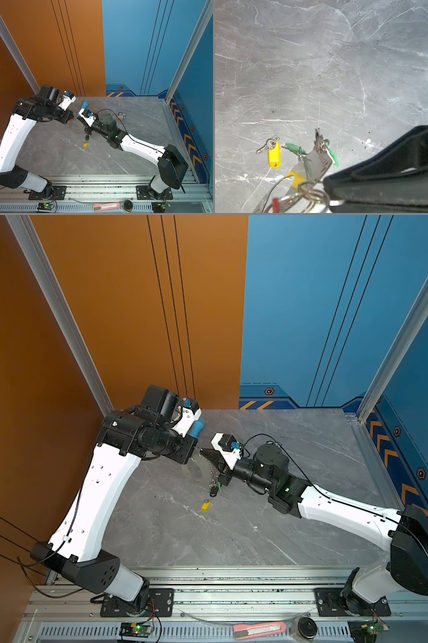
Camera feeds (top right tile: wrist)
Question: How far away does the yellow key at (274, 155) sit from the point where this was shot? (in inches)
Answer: 16.0 inches.

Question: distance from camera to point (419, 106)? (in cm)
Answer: About 50.6 centimeters from the camera.

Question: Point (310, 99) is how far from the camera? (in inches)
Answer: 17.4 inches.

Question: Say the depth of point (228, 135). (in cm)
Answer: Estimated at 38.9 centimeters.

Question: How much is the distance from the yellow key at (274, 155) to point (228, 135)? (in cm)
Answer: Around 9.3 centimeters.

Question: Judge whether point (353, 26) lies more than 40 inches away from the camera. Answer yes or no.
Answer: No.

